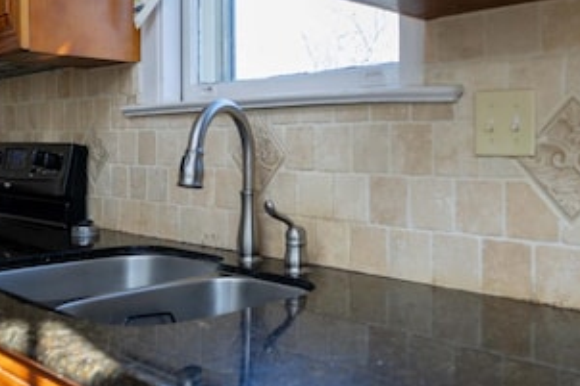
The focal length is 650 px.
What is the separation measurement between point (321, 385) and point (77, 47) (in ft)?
4.66

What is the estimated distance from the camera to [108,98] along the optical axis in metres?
2.09

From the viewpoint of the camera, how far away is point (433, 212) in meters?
1.19

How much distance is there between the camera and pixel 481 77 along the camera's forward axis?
1.10 m

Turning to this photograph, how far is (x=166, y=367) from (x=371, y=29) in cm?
93

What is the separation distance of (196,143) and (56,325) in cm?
41

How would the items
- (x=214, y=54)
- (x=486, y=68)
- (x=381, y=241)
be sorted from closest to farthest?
(x=486, y=68) < (x=381, y=241) < (x=214, y=54)

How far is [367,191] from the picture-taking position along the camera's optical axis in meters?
1.31

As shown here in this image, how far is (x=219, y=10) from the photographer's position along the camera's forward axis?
6.33ft

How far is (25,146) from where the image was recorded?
2357mm

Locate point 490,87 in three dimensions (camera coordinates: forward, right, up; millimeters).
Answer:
(1086, 351, 185)

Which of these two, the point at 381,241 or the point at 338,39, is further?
the point at 338,39

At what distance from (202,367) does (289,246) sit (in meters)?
0.59

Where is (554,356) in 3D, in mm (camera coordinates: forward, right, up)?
(782, 331, -204)

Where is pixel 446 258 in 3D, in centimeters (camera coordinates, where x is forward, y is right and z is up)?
(117, 29, -12)

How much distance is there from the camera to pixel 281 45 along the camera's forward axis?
67.3 inches

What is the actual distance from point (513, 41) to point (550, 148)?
196 mm

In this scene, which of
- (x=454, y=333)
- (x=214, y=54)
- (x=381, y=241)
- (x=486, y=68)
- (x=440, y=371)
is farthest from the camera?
(x=214, y=54)

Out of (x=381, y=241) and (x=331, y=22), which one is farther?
(x=331, y=22)

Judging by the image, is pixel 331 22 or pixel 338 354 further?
pixel 331 22

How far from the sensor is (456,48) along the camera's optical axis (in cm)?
114

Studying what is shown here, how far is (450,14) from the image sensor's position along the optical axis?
1.13 metres

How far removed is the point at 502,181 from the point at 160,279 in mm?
952
